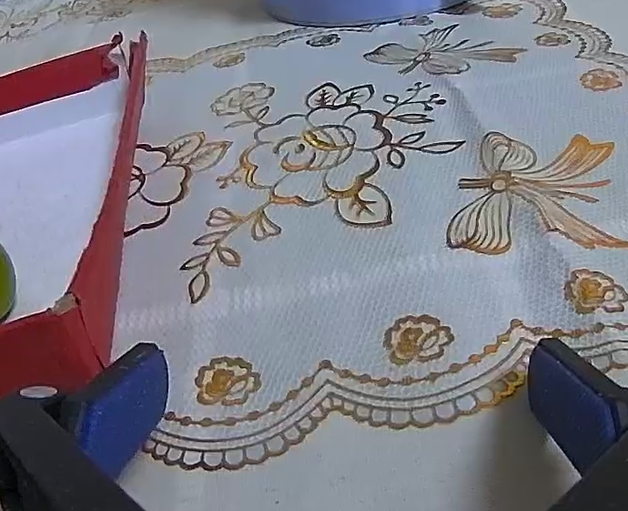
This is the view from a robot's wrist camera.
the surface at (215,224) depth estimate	23.5 cm.
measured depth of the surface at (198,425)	16.8 cm.
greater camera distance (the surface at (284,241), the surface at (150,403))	The surface at (284,241).
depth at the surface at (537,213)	20.5 cm.
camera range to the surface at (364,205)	22.7 cm.
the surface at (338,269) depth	20.5 cm.
